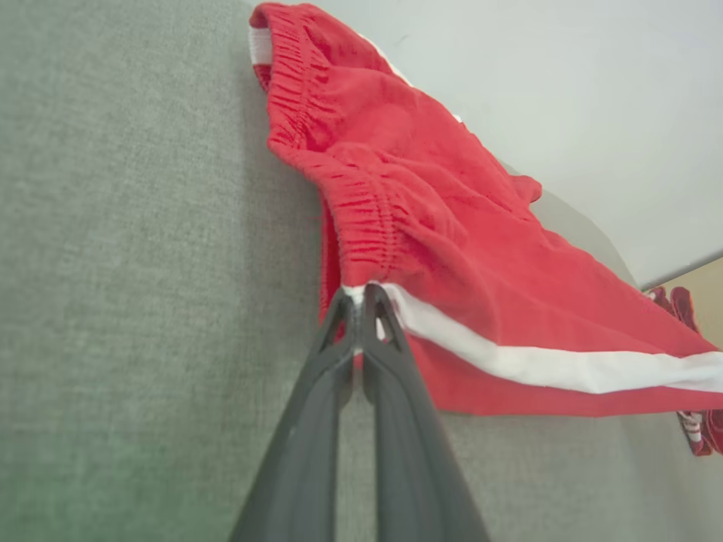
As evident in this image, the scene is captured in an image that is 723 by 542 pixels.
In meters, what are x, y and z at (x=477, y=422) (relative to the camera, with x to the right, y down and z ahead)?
(0.058, 0.075, 0.178)

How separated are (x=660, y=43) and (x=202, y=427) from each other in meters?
0.73

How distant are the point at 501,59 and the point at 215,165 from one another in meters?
0.51

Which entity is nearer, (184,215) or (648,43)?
(184,215)

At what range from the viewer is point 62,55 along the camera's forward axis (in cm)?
13.4

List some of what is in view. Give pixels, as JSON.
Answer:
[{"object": "elastic waistband", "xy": [367, 218]}]

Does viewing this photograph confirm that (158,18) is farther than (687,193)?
No

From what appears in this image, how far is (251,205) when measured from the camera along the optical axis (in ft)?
0.50

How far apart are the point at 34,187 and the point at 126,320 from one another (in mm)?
49

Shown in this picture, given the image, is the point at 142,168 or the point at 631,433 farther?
the point at 631,433

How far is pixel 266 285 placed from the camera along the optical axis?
13.8 cm

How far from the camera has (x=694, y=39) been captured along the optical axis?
1.708ft

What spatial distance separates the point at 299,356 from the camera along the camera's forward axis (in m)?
0.13

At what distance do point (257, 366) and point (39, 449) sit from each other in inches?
2.34

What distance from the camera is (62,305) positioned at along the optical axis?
0.10 meters

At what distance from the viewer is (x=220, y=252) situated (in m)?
0.13

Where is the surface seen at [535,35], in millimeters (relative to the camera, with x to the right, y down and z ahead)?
(231, -313, 491)

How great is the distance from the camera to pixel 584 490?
215 mm
